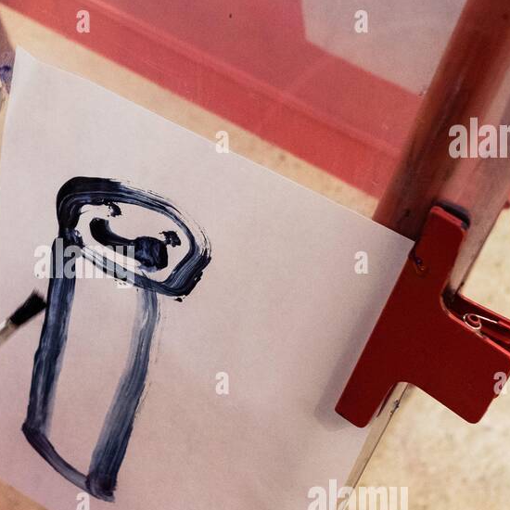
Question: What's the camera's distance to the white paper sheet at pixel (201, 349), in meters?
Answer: 0.833 m.

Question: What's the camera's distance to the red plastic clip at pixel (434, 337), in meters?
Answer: 0.736 m.

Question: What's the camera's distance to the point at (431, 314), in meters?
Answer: 0.729 m.

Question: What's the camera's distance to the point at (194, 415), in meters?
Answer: 0.862 m.

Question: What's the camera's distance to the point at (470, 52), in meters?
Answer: 0.681 m.

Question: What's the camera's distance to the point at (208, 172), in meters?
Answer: 0.777 m.

